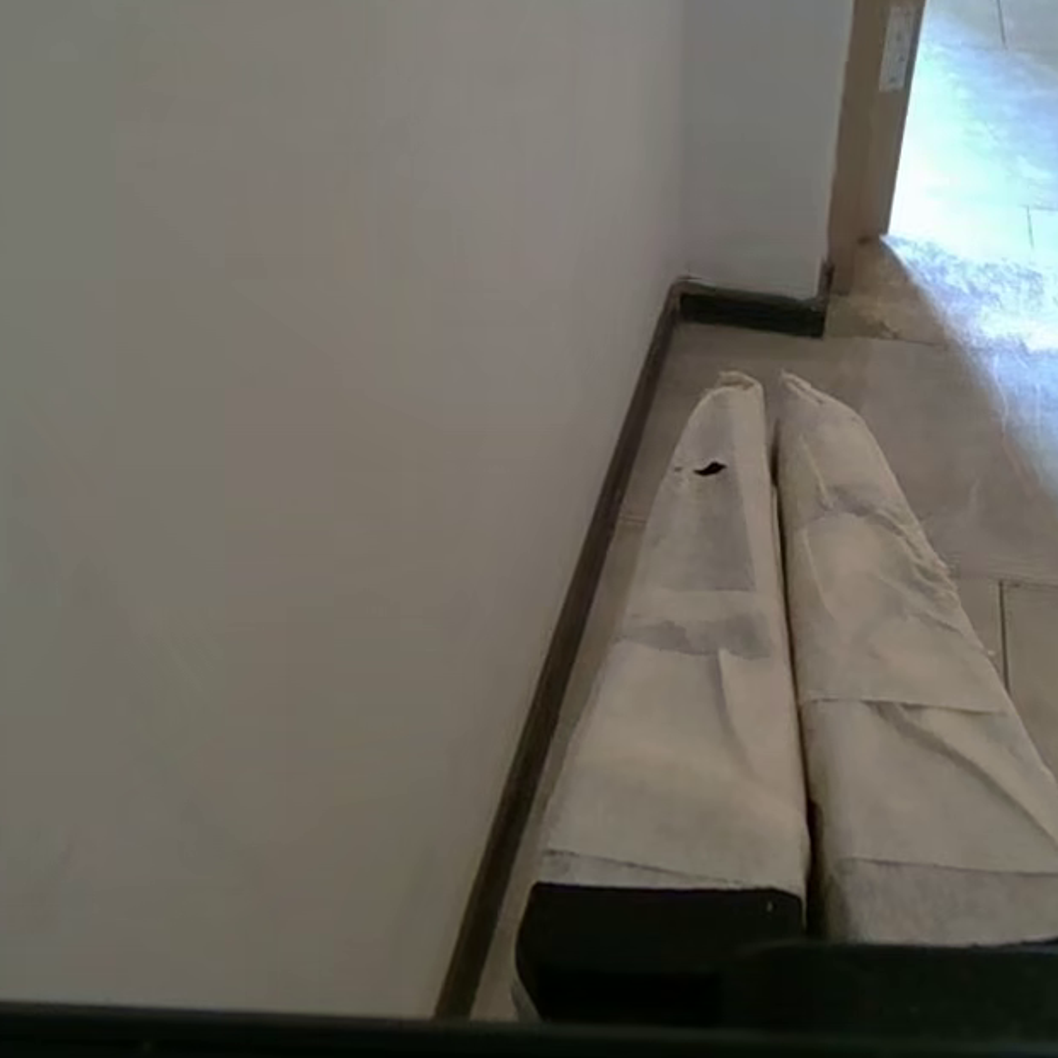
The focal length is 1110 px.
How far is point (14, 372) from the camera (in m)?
0.255
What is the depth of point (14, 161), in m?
0.246
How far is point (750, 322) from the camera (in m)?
1.316
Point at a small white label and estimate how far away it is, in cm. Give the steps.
Location: (900, 11)
Endpoints: (893, 90), (902, 4)
Span in the image = √((902 - 893)² + (90 - 4)²) = 86 px
Real span ≈ 9.5 cm
Distance = focal length · real span / span in the image = 1110 · 9.5 / 86 = 122.6 cm
